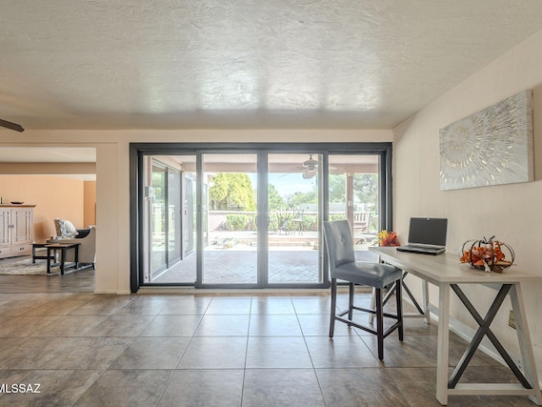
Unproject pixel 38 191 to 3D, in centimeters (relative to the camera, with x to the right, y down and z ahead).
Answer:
(-669, -36, 852)

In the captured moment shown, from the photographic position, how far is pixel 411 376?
7.33 ft

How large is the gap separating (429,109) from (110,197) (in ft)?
13.9

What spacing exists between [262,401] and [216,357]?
2.21 feet

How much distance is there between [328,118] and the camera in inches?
150

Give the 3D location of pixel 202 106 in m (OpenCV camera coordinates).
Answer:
(-0.76, -1.07, 3.30)

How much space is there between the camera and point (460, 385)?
78.9 inches

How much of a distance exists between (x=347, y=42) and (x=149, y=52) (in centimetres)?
140

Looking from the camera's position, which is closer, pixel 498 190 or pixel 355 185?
pixel 498 190

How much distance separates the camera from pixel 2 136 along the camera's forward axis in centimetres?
417

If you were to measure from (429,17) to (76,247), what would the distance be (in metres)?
6.61

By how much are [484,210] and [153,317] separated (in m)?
3.40

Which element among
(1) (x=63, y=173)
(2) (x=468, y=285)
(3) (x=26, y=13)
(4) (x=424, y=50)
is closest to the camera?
(3) (x=26, y=13)

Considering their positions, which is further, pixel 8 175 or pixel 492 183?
pixel 8 175

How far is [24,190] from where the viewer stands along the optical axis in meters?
8.12

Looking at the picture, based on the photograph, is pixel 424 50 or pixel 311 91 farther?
pixel 311 91

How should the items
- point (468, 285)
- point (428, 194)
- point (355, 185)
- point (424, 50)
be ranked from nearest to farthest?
point (424, 50), point (468, 285), point (428, 194), point (355, 185)

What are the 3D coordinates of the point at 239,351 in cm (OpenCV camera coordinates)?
(-27, 127, 259)

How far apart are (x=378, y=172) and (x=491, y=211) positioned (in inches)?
86.3

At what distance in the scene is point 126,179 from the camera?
4.25 m

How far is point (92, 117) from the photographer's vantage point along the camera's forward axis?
12.0ft

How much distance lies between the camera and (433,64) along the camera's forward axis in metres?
2.44

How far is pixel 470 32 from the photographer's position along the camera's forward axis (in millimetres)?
1996
